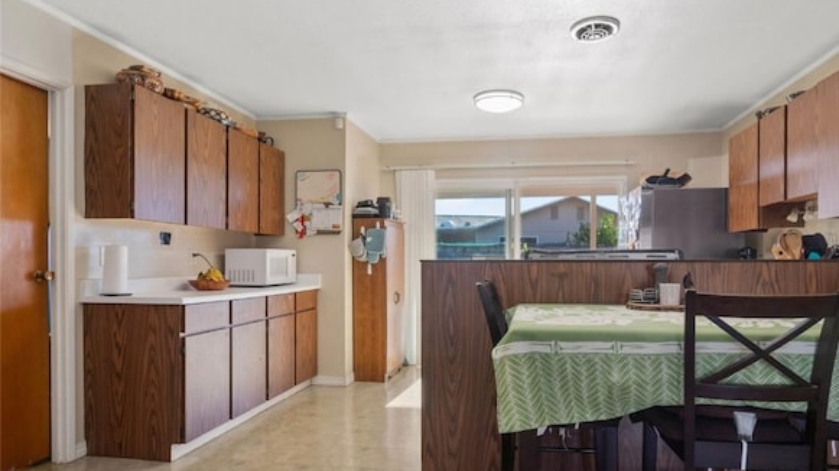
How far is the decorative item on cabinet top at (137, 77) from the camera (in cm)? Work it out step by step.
Edge pixels: (116, 73), (165, 88)
Physical span ≈ 30.4 cm
Span in the image = √((165 − 116)² + (88 − 73)²) = 51 px
Focal length ≈ 460 px
Distance = focal length × physical span ÷ span in the image = 460 × 30.4 ÷ 51 = 274.2 cm
